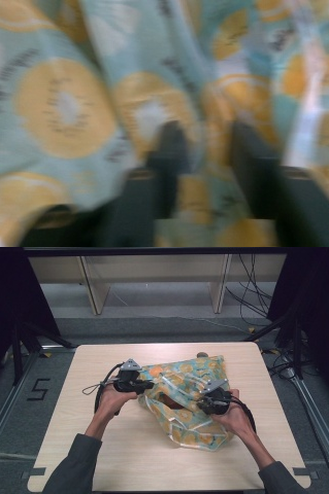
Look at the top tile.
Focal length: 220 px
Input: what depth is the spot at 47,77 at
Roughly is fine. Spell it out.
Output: Thirteen centimetres.
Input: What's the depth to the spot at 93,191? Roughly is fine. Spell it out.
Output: Twelve centimetres.
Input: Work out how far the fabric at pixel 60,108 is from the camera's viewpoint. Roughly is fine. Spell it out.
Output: Twelve centimetres.
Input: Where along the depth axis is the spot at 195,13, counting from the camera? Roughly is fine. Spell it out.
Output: Twelve centimetres.
